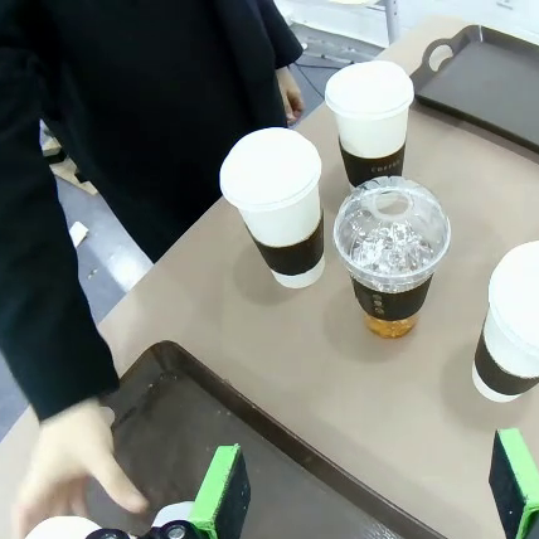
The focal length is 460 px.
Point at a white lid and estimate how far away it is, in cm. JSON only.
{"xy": [271, 169], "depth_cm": 37.4}
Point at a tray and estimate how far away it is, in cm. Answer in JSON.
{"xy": [321, 534], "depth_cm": 38.2}
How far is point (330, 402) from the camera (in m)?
0.44
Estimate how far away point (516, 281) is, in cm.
29.0
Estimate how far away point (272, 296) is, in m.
0.51
